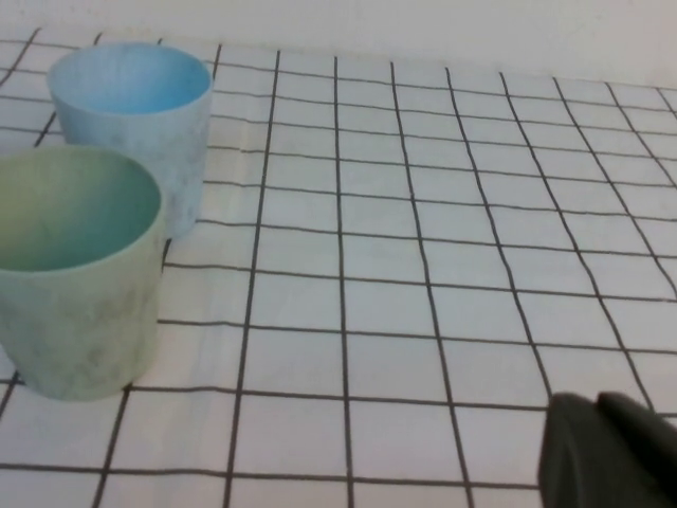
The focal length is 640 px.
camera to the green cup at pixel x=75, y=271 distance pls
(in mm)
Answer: 213
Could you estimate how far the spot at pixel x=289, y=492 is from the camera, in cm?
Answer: 25.5
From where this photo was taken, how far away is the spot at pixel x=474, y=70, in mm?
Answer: 567
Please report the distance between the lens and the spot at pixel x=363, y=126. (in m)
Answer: 0.474
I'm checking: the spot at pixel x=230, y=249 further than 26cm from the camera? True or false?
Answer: true
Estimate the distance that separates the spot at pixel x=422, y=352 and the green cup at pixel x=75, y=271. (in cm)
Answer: 17.1
